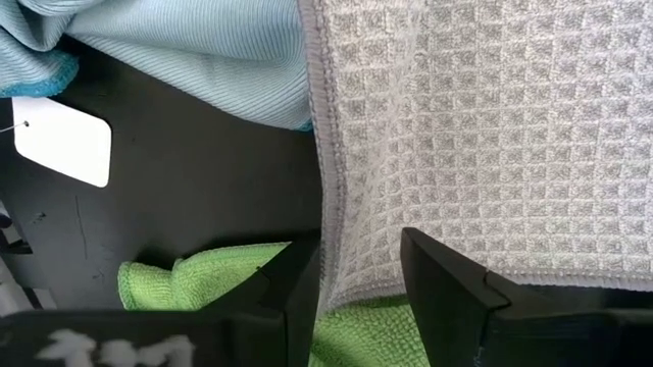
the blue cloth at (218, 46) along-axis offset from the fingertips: 1.6 cm
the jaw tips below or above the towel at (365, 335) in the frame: above
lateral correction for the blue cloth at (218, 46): left 4.5 cm
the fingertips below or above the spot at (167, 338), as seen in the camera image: above
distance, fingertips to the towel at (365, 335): 3.6 cm
